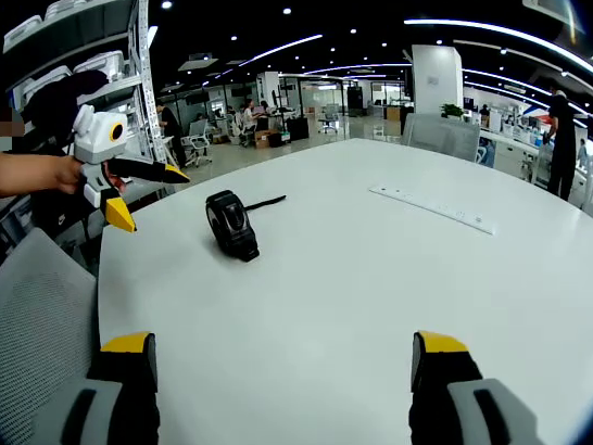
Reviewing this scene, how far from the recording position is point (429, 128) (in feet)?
3.358

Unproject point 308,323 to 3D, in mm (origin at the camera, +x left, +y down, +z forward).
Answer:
(-14, 106, 224)

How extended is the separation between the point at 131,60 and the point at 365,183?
1.943m

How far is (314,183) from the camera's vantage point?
0.569 m

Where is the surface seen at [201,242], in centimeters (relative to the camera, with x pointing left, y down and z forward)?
(16.5, 3.5, 37.6)

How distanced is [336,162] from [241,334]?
0.628 metres

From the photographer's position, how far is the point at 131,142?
3.143 feet

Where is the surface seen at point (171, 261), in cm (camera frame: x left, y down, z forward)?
(20.6, 6.3, 33.5)

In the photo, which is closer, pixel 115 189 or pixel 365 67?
pixel 115 189

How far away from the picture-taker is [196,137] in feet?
14.146

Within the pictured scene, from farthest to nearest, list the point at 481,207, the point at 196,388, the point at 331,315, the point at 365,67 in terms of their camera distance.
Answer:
the point at 365,67
the point at 481,207
the point at 331,315
the point at 196,388

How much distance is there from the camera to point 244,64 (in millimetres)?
5254

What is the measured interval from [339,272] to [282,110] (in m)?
5.532

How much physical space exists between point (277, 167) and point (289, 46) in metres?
5.504

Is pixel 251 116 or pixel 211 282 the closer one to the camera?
pixel 211 282

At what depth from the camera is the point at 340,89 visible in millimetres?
5368

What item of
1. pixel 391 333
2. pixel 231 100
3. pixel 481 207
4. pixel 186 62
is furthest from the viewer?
pixel 231 100

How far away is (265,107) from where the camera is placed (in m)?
5.278

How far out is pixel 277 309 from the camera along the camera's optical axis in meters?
0.243

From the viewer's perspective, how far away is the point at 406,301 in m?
0.234

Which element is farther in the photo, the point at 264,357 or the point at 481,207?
the point at 481,207

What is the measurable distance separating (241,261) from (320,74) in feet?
22.568

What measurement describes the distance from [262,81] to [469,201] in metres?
6.526
